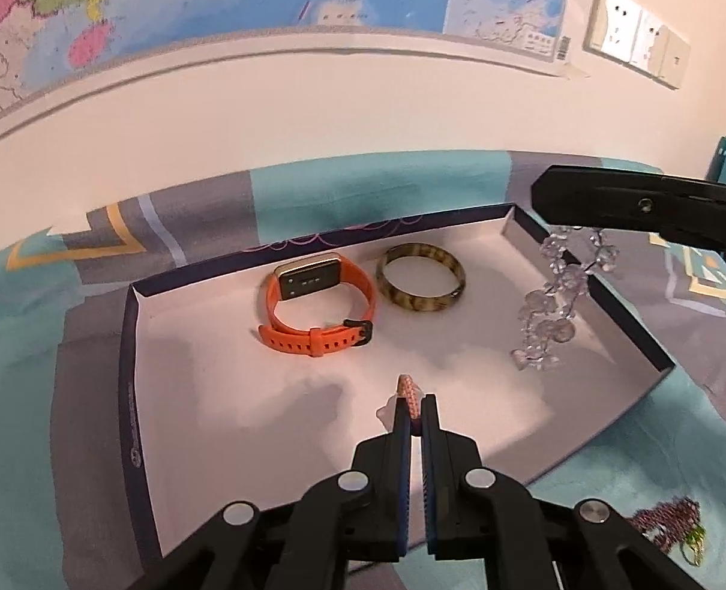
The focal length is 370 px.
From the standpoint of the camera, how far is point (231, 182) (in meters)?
0.27

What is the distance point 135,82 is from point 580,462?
1.235ft

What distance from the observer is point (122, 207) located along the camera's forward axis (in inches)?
9.50

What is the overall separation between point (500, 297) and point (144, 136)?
0.29m

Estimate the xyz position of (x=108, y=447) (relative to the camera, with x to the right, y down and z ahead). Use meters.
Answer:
(-0.141, 0.078, 0.152)

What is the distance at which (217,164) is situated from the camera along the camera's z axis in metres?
0.27

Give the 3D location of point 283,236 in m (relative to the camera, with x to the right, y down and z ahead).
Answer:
(-0.068, -0.049, 0.305)

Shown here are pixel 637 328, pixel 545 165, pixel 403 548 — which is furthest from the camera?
pixel 545 165

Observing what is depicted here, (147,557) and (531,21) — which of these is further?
(531,21)

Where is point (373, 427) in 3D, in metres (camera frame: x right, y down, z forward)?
(0.004, 0.065, 0.175)

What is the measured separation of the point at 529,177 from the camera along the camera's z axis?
362mm

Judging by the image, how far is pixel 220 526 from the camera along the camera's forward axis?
6.3cm

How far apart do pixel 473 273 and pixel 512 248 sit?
56 mm

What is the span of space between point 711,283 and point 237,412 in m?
0.48

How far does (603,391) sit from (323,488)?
198 mm

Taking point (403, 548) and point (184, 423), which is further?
point (184, 423)

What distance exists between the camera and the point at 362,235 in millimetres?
250

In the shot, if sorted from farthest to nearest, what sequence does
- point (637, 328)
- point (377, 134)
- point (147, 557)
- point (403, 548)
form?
1. point (377, 134)
2. point (637, 328)
3. point (147, 557)
4. point (403, 548)

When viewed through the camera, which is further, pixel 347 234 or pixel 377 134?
pixel 377 134

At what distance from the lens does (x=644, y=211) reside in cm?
8.3

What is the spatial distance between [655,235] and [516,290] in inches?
10.54

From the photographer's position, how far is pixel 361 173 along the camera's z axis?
0.30m

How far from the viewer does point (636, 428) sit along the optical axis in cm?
17.0
